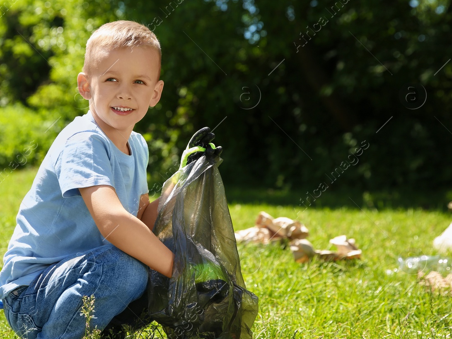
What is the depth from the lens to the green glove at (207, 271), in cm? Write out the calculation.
Opposite edges: (190, 270), (221, 268)
Real span parallel to the image plane: about 10.6 cm
Span in pixels = sqrt((221 - 190)^2 + (270 - 268)^2) = 31 px
Focal length: about 510 px
Depth = focal length * real span / span in pixels = 510 * 10.6 / 31 = 174.4 cm
